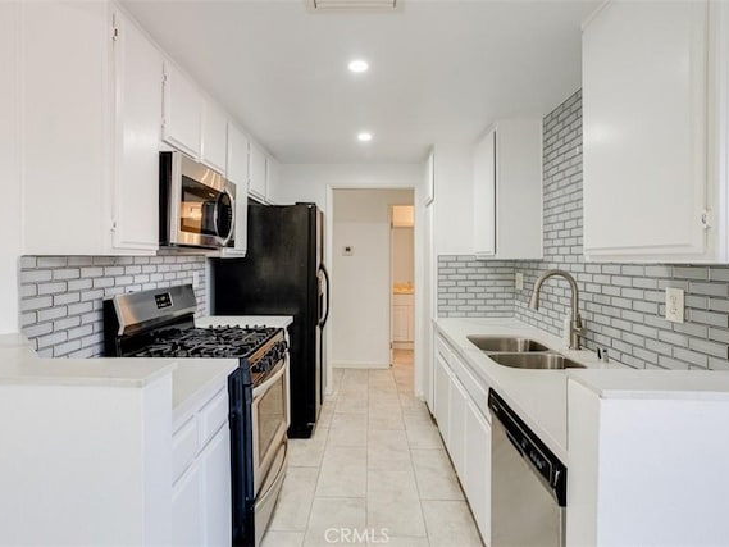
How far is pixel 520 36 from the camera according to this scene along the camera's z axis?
5.75 ft

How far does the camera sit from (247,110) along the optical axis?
266 centimetres

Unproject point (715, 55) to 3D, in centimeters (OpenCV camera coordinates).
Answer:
(82, -51, 102)

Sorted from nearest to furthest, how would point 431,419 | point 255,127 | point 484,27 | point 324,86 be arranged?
point 484,27 → point 324,86 → point 255,127 → point 431,419

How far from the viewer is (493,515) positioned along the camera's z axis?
1702mm

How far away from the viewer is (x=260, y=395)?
2.01 meters

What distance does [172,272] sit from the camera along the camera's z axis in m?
2.60

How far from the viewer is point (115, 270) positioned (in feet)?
6.54

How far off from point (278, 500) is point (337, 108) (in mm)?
2319

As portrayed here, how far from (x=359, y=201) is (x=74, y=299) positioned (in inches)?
162

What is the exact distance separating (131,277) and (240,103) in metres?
1.19

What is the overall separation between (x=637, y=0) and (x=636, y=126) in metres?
0.38

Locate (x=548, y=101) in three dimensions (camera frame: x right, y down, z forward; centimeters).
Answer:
(107, -100, 251)

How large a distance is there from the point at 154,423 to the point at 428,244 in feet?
10.2

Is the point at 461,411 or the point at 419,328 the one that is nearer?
the point at 461,411

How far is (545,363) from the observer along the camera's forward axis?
85.6 inches

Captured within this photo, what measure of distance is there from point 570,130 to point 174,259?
2.46m

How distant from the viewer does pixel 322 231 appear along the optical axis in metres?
3.67

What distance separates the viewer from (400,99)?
8.06ft

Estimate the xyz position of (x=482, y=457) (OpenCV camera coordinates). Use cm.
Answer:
(51, 80, 187)

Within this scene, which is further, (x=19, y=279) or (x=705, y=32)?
(x=19, y=279)

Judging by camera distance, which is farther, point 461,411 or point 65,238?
point 461,411

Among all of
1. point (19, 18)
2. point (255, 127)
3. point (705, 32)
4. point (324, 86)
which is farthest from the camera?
point (255, 127)
